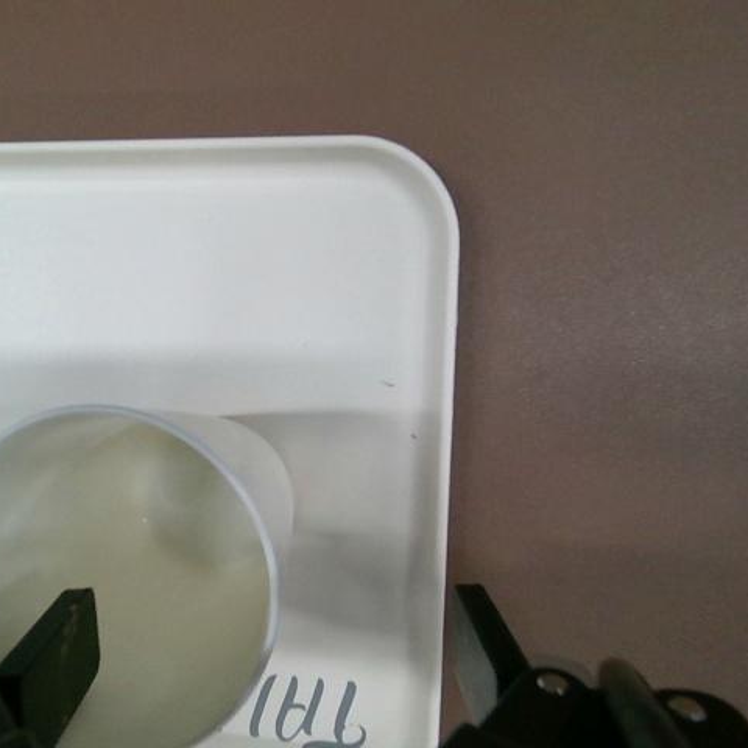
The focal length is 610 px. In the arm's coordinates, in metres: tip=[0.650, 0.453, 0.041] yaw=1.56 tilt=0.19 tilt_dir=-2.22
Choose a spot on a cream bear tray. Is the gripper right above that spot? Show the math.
Cream bear tray: at (203, 265)
Spot straight below the gripper: (274, 596)
Offset right in the picture ≈ -0.031 m
Offset up in the picture ≈ 0.098 m
Picture right, in the arm's axes = (cos(yaw), sin(yaw)) = (cos(1.56), sin(1.56)) = (0.011, 1.000)
Picture up, in the arm's axes = (-sin(yaw), cos(yaw)) = (-1.000, 0.011)
Move = offset right * picture right + offset up * picture up = -0.031 * (0.011, 1.000) + 0.098 * (-1.000, 0.011) = (-0.098, -0.030) m
Target = tip + move = (0.650, 0.453) + (-0.098, -0.030) = (0.552, 0.423) m
Distance to move = sqrt((-0.098)^2 + (-0.030)^2) = 0.102 m
Lined up (within 0.02 m)? 0.102 >= 0.02, so no
